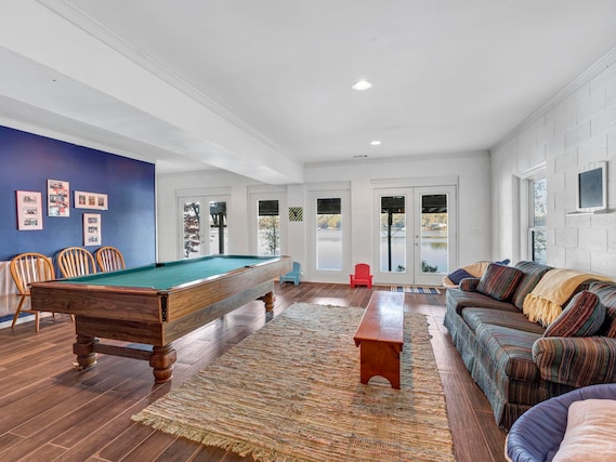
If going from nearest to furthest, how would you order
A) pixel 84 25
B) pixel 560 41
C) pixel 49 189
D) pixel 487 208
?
pixel 84 25, pixel 560 41, pixel 49 189, pixel 487 208

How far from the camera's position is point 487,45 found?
240cm

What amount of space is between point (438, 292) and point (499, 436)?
4.19m

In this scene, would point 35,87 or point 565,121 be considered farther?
point 565,121

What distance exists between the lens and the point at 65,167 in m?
4.56

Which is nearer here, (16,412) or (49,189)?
(16,412)

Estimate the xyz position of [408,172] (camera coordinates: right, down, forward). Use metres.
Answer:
(2.06, -1.20, 6.30)

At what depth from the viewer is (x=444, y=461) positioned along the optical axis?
163 cm

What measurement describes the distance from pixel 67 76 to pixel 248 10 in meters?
1.24

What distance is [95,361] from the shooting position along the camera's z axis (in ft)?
9.51

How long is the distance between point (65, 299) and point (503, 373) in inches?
127

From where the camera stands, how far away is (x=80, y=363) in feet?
9.05

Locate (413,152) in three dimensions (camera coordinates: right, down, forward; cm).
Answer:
(202, -152, 591)

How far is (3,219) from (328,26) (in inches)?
177

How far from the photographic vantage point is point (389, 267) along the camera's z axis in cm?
657

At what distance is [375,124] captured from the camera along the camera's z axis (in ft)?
14.1

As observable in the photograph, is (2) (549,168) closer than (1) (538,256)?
Yes

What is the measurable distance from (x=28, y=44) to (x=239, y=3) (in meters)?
1.24

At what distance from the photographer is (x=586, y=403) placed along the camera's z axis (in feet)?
4.43

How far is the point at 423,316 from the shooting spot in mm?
4271

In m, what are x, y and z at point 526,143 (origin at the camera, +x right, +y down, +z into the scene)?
(2.96, -1.19, 4.17)

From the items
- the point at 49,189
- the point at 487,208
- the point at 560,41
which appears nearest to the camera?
the point at 560,41

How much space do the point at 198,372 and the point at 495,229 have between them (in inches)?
214
